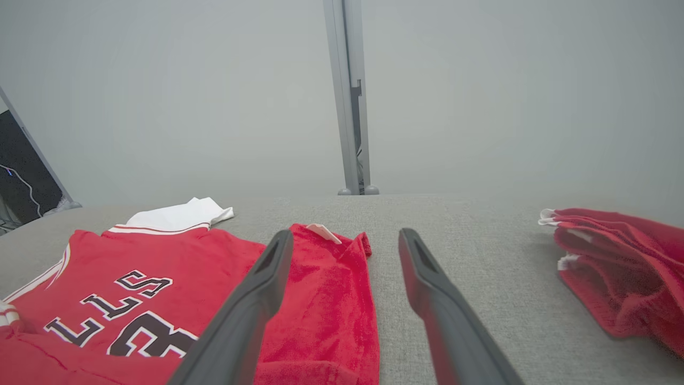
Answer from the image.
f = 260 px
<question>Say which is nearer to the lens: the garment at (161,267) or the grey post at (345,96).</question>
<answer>the garment</answer>
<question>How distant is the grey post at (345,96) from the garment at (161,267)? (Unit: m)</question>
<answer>around 0.523 metres</answer>
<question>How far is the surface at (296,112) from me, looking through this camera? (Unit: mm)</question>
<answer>around 651 millimetres</answer>
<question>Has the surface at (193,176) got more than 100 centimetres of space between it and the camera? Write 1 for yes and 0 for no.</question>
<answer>0</answer>
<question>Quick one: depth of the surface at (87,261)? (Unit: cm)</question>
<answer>around 29.4 centimetres</answer>
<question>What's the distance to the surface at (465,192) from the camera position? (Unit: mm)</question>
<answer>around 693 millimetres</answer>
